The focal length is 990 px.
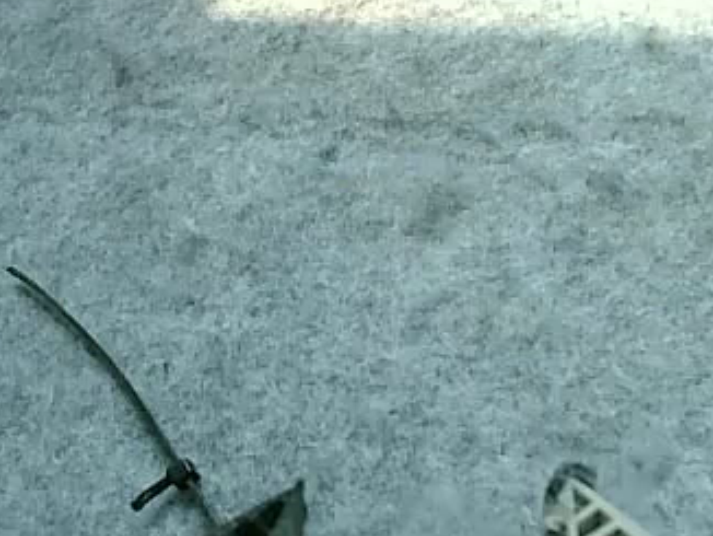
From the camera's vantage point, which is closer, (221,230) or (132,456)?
(132,456)

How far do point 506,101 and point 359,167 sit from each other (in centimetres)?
3.3

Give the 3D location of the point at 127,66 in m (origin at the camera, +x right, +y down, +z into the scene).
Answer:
(-0.058, -0.051, 0.258)

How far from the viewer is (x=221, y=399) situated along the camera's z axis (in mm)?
198

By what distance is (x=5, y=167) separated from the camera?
0.255 m

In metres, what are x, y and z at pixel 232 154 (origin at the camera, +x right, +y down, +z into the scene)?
(-0.028, -0.026, 0.230)

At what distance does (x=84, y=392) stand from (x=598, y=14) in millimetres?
135

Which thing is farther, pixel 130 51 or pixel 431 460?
pixel 130 51

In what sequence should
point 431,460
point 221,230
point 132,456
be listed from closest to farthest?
1. point 431,460
2. point 132,456
3. point 221,230

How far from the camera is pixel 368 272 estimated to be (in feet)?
0.660

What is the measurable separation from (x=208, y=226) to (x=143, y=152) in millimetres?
32

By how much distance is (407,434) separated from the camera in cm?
18.0

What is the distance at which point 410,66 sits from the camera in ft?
0.736

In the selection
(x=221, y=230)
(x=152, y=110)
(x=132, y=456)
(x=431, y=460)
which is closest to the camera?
(x=431, y=460)

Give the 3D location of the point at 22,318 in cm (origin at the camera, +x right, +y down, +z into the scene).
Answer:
(-7.7, 1.2, 22.8)

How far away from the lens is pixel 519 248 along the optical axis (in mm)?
192

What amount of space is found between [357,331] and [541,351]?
37 millimetres

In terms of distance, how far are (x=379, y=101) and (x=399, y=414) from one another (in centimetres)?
7.5

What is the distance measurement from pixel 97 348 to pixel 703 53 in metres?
0.139

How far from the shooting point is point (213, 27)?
25.4cm

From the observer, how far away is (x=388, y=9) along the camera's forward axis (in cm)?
23.6

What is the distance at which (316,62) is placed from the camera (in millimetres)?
235
